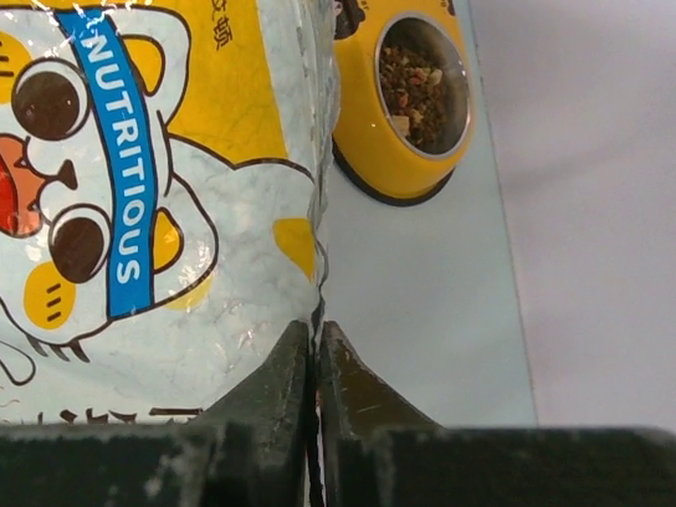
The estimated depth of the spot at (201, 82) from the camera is 162 mm.
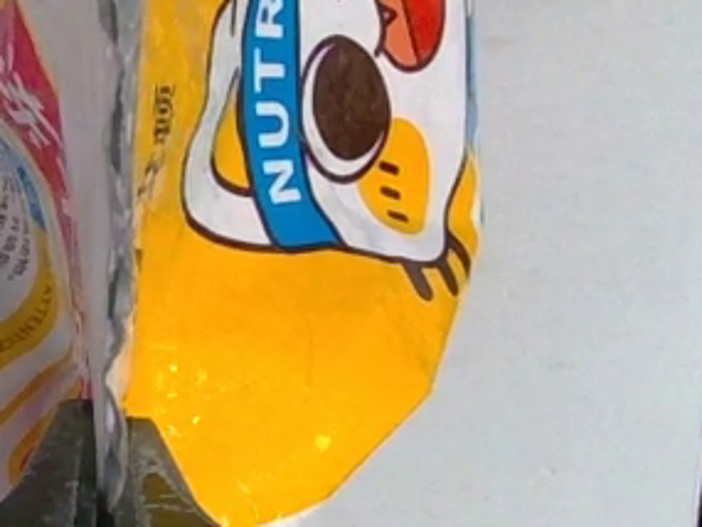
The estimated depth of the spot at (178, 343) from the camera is 159 mm.
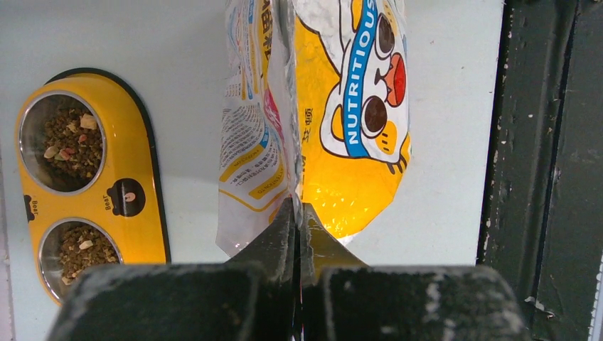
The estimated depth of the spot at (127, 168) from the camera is 402 mm.
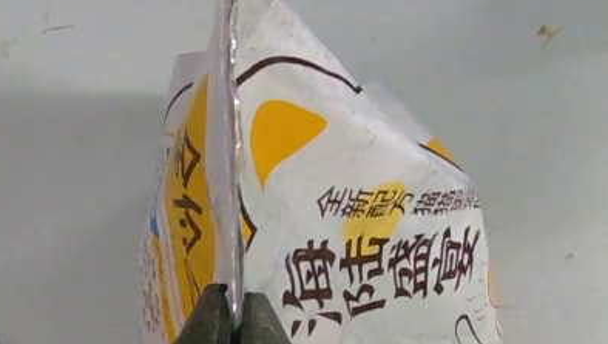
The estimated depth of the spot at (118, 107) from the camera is 437 mm.
